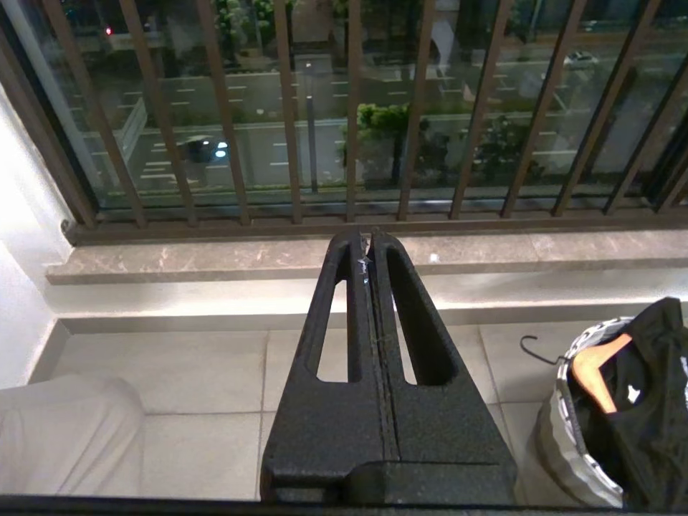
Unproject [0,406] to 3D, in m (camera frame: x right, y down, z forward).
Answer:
(-0.386, 0.167, 0.507)

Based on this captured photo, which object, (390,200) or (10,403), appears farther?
(390,200)

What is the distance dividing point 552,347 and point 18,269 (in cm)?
137.3

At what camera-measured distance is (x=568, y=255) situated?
114.8cm

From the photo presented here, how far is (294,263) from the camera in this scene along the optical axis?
112.3 centimetres

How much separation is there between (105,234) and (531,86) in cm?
100.2

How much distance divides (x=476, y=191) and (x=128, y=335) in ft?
3.29

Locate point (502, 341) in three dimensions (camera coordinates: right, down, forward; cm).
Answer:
(42.7, 22.5, 129.3)

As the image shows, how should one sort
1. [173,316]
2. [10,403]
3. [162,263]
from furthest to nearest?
1. [173,316]
2. [162,263]
3. [10,403]

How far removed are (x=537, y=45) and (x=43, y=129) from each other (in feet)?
3.25

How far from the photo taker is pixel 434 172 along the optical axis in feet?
3.56

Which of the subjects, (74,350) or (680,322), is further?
(74,350)

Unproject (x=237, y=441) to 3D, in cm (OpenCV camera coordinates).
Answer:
(-25.5, 43.7, 111.1)

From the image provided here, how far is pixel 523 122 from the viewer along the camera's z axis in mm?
1000

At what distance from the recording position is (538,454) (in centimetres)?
109.4

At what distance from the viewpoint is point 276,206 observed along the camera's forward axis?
113.9 cm

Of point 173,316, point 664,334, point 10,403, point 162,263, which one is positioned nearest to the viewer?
point 10,403

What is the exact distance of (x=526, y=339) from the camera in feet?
4.25

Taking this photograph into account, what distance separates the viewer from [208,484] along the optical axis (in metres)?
1.05

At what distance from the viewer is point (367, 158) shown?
3.432 ft

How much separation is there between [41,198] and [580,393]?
1181 millimetres

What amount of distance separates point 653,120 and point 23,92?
1.27 meters
